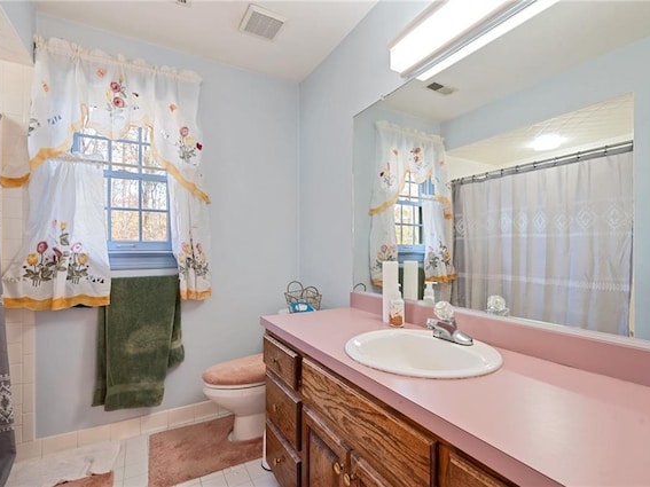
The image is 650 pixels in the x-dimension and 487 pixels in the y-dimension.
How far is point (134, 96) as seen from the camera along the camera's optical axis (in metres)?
1.90

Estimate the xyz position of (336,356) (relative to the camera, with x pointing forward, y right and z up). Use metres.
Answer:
(0.97, 0.03, -0.35)

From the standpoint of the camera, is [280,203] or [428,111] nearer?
[428,111]

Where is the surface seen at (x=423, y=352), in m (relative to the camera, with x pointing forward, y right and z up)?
(1.13, 0.35, -0.39)

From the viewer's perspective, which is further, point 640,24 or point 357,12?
point 357,12

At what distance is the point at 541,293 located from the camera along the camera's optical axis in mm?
993

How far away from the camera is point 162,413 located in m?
2.02

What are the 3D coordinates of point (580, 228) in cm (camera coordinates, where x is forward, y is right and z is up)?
(90, 72, 4)

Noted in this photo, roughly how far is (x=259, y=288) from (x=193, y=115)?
126 cm

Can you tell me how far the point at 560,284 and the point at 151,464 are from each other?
6.77 feet

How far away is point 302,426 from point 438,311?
66 cm

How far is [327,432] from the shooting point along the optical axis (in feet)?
3.32

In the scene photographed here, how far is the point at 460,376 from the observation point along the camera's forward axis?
2.57 feet

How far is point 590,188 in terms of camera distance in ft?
2.91

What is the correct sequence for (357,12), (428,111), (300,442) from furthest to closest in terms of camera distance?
(357,12) > (428,111) > (300,442)

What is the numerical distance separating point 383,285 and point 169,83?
182 centimetres

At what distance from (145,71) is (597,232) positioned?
2.36 metres

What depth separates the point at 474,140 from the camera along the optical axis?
4.01 feet

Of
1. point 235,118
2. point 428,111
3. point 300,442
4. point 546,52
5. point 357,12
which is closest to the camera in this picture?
point 546,52

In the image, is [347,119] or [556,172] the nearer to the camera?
[556,172]

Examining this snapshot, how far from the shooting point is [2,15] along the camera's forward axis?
4.39 ft

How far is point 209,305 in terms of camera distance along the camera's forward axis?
217 centimetres

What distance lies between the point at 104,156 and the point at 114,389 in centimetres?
137
